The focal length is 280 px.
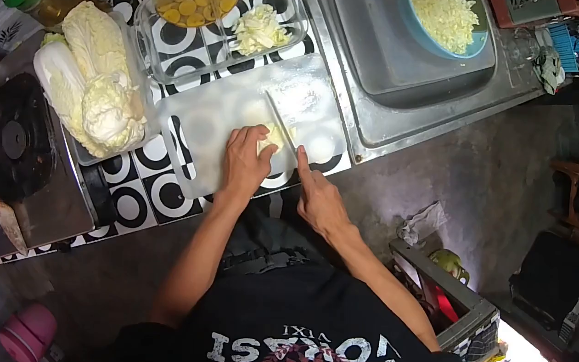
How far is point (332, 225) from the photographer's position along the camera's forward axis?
1.465ft

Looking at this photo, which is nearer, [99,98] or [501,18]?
[99,98]

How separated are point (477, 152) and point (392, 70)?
1.398m

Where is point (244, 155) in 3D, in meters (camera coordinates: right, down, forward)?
(-0.069, -0.040, 0.436)

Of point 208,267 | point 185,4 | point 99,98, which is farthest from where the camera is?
point 185,4

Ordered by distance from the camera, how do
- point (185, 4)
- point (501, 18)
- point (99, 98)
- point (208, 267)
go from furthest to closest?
point (501, 18) → point (185, 4) → point (208, 267) → point (99, 98)

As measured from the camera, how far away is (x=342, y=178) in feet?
4.603

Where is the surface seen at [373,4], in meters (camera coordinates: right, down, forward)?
(0.166, -0.330, 0.445)

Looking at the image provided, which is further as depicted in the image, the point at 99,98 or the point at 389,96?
the point at 389,96

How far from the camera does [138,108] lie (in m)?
0.352

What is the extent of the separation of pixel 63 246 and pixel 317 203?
511mm

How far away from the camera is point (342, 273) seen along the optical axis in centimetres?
41.8

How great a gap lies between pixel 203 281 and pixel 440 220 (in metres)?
1.577

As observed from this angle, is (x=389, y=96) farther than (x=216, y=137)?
Yes

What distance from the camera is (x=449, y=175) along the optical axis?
1493 mm

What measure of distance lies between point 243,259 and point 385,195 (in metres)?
1.140

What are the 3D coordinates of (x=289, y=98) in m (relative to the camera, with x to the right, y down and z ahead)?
(0.002, -0.148, 0.497)

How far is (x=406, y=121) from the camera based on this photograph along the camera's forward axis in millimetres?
537

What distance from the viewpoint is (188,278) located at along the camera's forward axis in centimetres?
36.4

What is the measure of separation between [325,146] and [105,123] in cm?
38.0

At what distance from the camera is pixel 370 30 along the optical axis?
477mm

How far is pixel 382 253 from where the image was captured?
1.501 meters

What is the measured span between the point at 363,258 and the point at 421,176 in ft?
4.052
